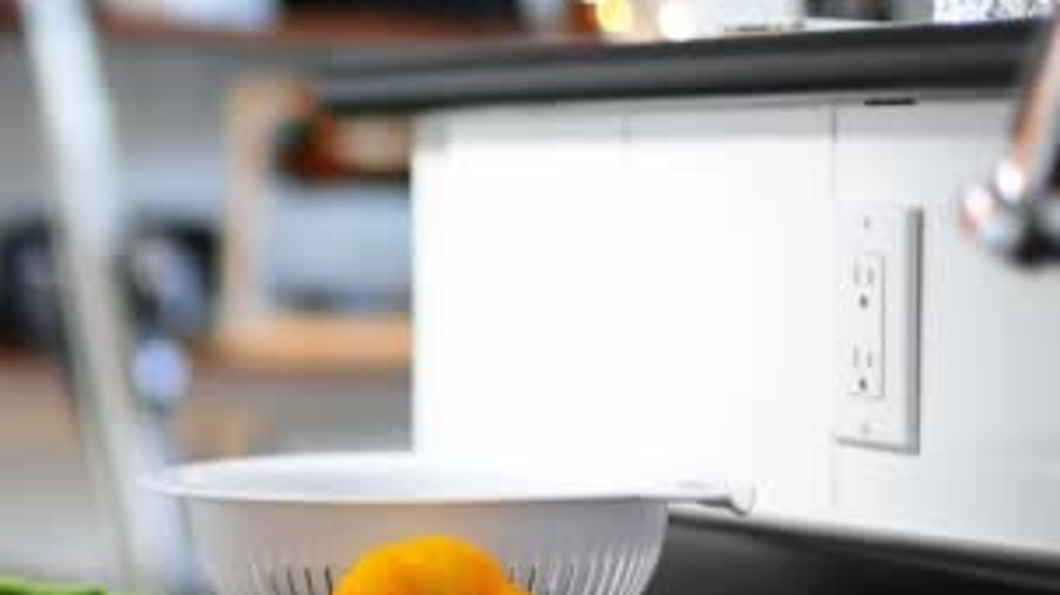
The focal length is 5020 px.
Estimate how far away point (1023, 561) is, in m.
2.262
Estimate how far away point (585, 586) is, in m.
2.335
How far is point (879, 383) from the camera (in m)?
2.359
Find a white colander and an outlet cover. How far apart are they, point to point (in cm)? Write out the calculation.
White colander: at (404, 498), depth ≈ 240.1 cm
Outlet cover: at (879, 327), depth ≈ 235.5 cm
Offset in the image plane ≈ 23.4 cm
Depth offset = 240.1 − 235.5 = 4.6 cm
Straight-line distance = √(offset in the image plane² + depth offset²) = √(23.4² + 4.6²) = 23.8 cm
